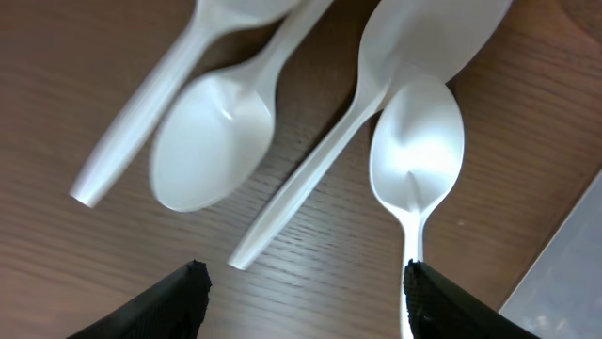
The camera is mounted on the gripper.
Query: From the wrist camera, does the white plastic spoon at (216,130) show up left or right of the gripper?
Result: Left.
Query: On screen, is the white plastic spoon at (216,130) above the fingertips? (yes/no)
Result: Yes.
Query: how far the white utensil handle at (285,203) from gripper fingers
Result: 48 mm.
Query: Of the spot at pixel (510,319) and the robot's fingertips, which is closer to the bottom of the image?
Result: The spot at pixel (510,319).
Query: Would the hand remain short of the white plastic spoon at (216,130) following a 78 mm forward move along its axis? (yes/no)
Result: No.
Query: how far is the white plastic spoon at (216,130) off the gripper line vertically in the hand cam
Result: Up: 34 mm.
